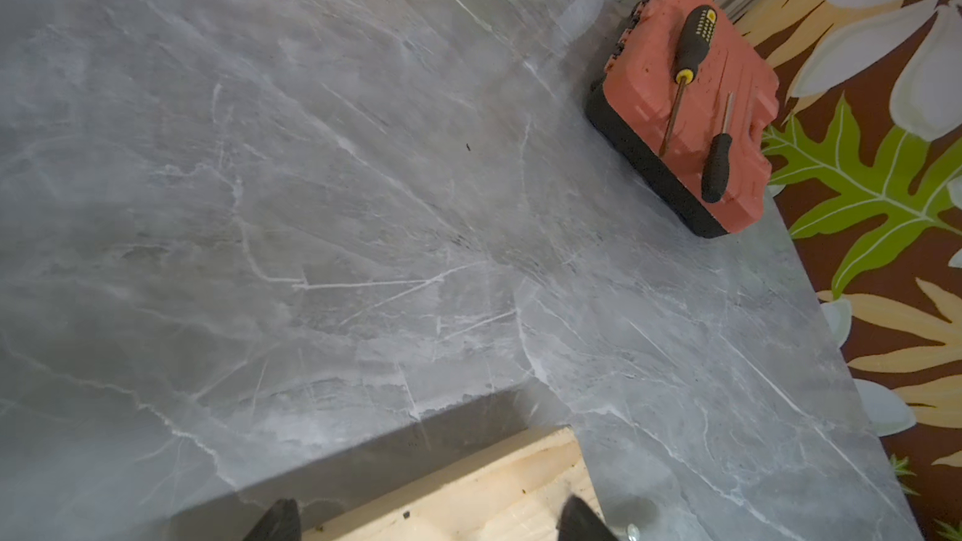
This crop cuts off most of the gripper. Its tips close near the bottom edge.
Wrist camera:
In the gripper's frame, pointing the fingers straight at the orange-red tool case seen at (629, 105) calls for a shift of 7 in to the right and 2 in up.
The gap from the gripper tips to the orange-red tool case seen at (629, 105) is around 15 in.
